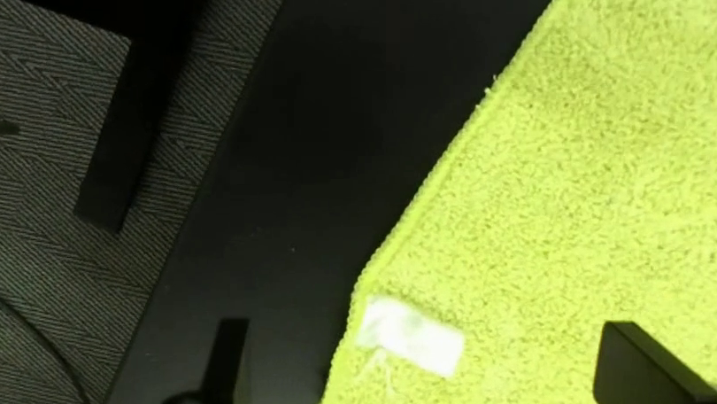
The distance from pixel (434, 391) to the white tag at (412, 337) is 0.9 inches.
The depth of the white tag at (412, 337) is 9.2 inches.
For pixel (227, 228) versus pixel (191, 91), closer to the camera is pixel (227, 228).
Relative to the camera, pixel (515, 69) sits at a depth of 8.7 inches.
